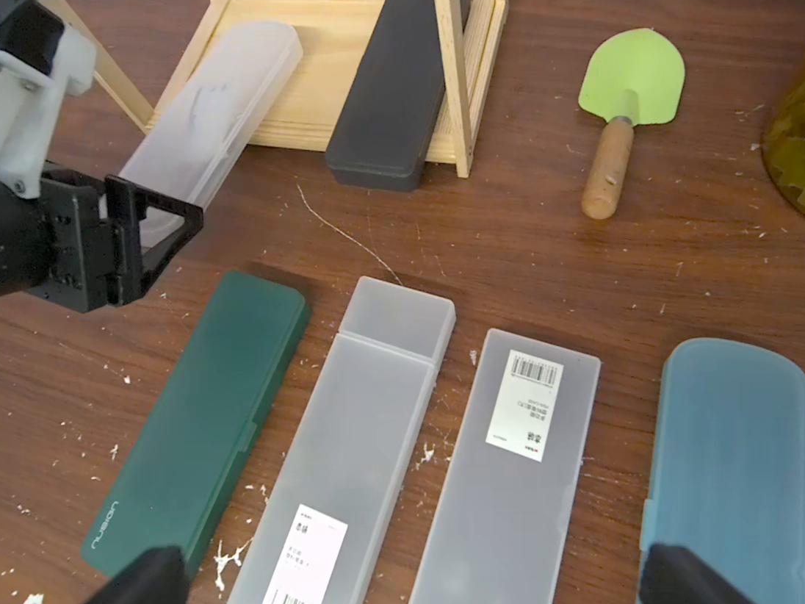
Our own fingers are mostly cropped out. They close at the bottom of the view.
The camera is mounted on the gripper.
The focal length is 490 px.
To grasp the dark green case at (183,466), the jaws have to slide left.
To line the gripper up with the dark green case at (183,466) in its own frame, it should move 142 millimetres to the left and 153 millimetres down.
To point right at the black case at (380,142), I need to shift 14 millimetres to the left and 18 millimetres up.
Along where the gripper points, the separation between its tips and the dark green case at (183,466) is 182 millimetres.
